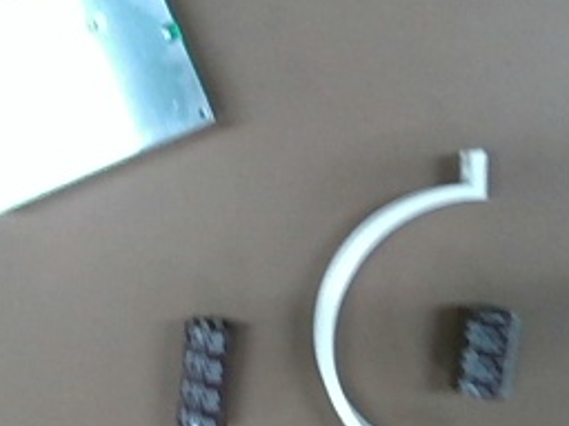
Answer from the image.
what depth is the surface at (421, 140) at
Roughly 48.3 centimeters.

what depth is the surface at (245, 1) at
Roughly 46.9 centimeters.

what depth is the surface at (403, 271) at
Roughly 48.9 centimeters.

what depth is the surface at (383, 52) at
Roughly 47.7 centimeters.

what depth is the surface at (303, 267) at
Roughly 48.5 centimeters.

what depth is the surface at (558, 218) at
Roughly 49.2 centimeters.

